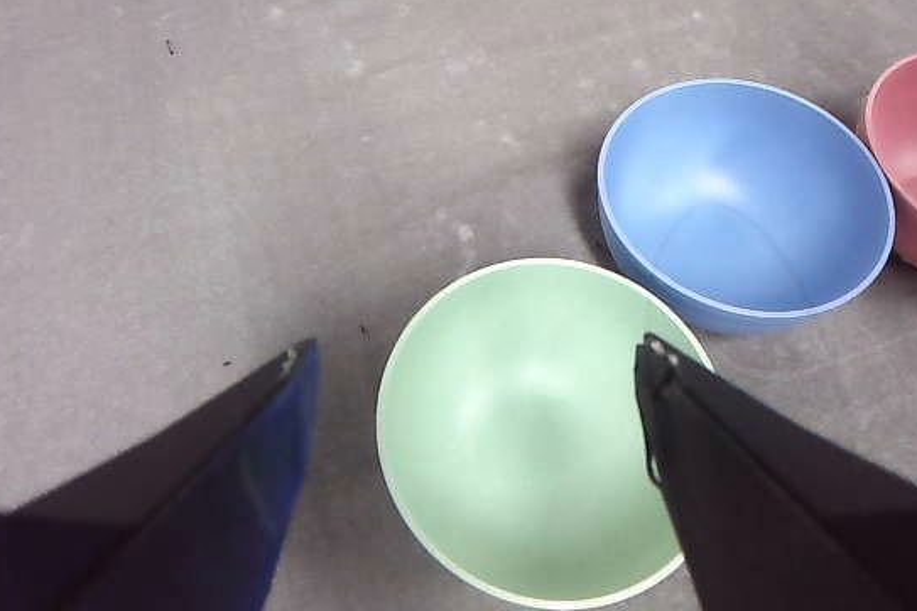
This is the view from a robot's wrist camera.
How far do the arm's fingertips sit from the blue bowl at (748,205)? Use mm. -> about 365 millimeters
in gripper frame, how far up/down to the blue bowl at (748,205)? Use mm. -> 88 millimeters down
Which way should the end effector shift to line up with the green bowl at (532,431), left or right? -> right
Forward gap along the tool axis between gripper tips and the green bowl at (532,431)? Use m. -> about 0.205 meters
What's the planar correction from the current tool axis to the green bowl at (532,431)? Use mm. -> 27 millimeters right, 168 millimeters down
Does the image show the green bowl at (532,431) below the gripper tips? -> yes
